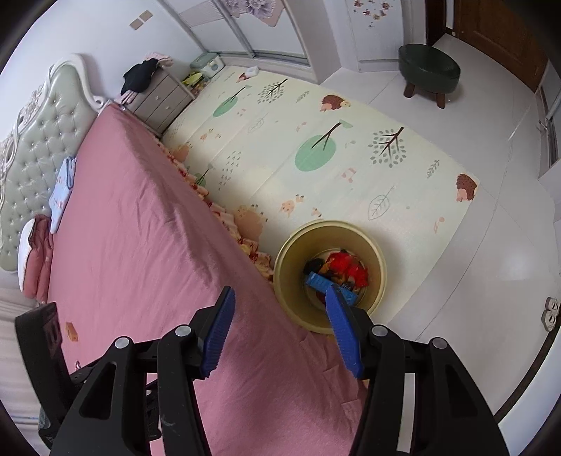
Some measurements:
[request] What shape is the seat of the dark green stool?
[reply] The seat of the stool is round.
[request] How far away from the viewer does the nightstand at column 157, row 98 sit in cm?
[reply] It's about 115.9 cm away.
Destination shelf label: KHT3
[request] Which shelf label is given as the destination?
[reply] Shelf KHT3
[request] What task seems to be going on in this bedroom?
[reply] Tidying up items
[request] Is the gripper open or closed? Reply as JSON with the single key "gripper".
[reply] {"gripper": "open"}
